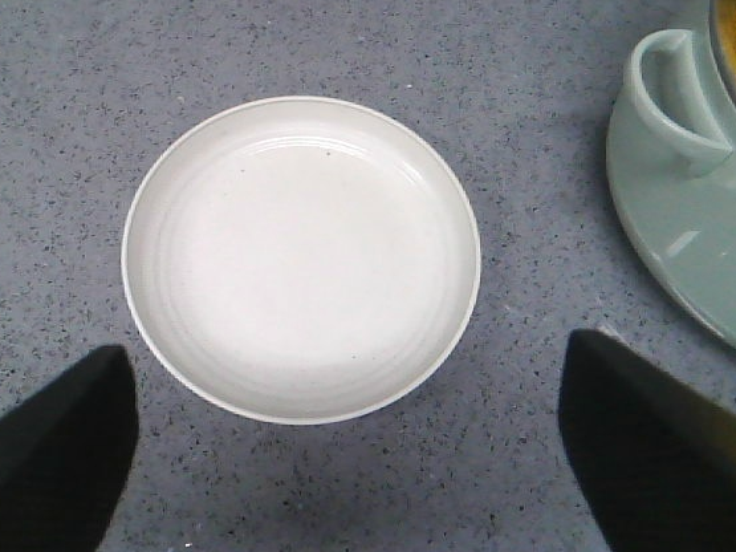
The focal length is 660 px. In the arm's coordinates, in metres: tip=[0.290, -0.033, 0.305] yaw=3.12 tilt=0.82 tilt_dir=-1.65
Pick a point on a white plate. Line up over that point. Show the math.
White plate: pixel (301, 240)
Spot straight below the gripper: (306, 475)
Gap right in the image ≈ -0.007 m
Gap up in the image ≈ 0.125 m
Image right, in the arm's axes = (cos(yaw), sin(yaw)) = (cos(3.12), sin(3.12)) = (-1.000, 0.022)
Image up, in the arm's axes = (-sin(yaw), cos(yaw)) = (-0.022, -1.000)
Move = gap right × image right + gap up × image up = -0.007 × (-1.000, 0.022) + 0.125 × (-0.022, -1.000) = (0.004, -0.125) m
New position = tip + move = (0.290, -0.033) + (0.004, -0.125) = (0.294, -0.158) m
Distance to move = √(0.004² + (-0.125)²) = 0.125 m
Lined up to begin with (within 0.02 m)? 0.125 ≥ 0.02, so no
